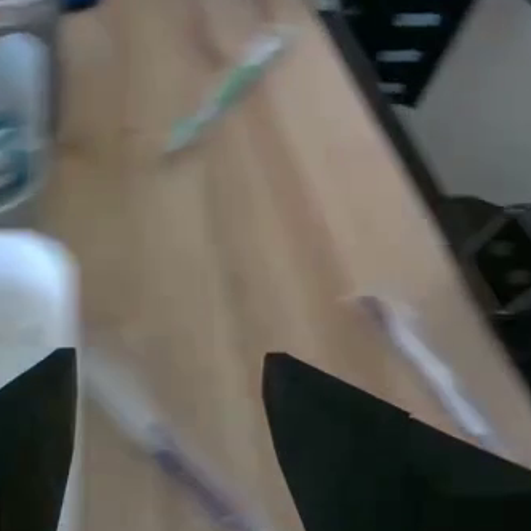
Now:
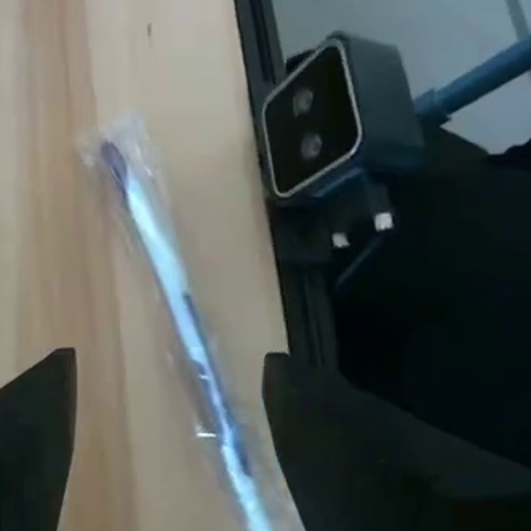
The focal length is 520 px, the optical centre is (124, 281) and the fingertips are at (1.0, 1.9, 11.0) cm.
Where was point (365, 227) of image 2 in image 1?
out of view
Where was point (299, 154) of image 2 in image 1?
[508, 283]
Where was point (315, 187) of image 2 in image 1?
out of view
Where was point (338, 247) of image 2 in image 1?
out of view
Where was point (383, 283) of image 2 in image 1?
out of view
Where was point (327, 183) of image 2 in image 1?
out of view
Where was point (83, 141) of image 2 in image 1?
[347, 298]
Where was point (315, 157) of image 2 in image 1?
[526, 283]
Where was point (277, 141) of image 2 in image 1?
[488, 277]
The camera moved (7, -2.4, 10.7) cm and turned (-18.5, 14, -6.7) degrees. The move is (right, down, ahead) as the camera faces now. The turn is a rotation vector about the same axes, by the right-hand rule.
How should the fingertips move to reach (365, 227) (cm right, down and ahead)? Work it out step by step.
Same point in image 1: out of view, so can't triangulate
Estimated depth ≈ 17.2 cm
Right of the camera = (x - centre x) · depth / focal length = (365 - 124) · 17.2 / 520 = 8.0 cm
Down from the camera = (y - centre y) · depth / focal length = (227 - 281) · 17.2 / 520 = -1.8 cm
From the fingertips = (right, down, depth) - fingertips = (8.0, -1.8, 17.2) - (1.0, 1.9, 11.0) = (7.0, -3.7, 6.2) cm
Between the fingers? no
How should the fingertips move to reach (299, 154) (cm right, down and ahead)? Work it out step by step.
Same point in image 1: (508, 283)
Lens distortion: too large to triangulate
Estimated depth ≈ 18.1 cm
Right of the camera = (x - centre x) · depth / focal length = (299 - 124) · 18.1 / 520 = 6.1 cm
Down from the camera = (y - centre y) · depth / focal length = (154 - 281) · 18.1 / 520 = -4.4 cm
From the fingertips = (right, down, depth) - fingertips = (6.1, -4.4, 18.1) - (1.0, 1.9, 11.0) = (5.1, -6.3, 7.1) cm
Between the fingers? no
